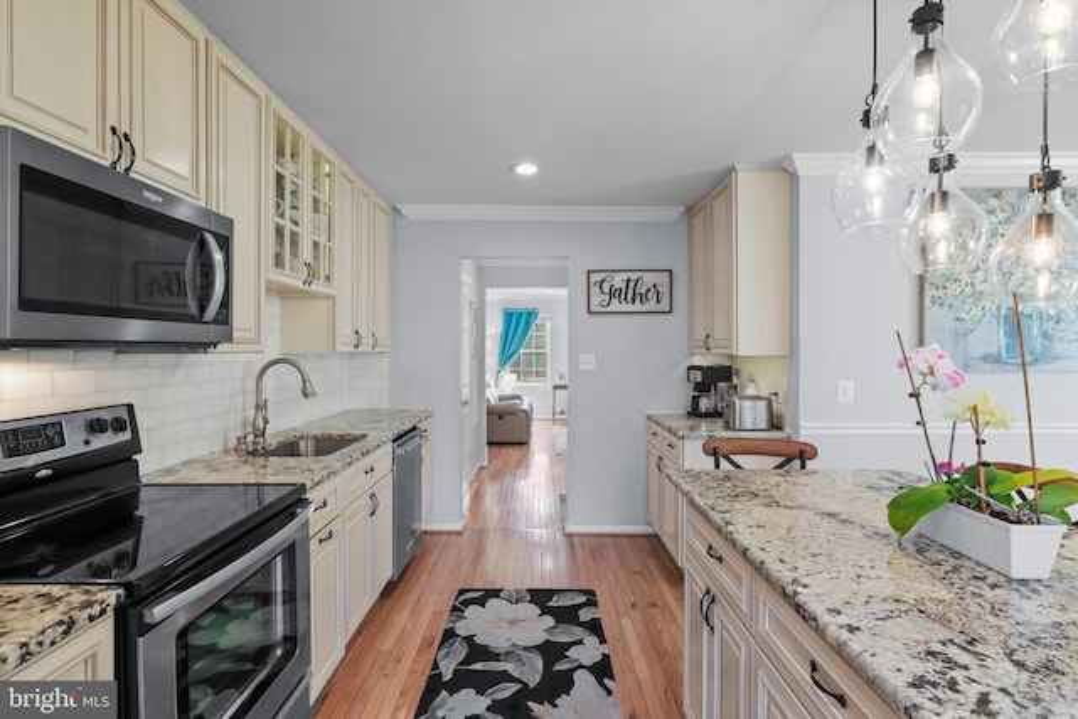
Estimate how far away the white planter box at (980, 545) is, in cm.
108.5
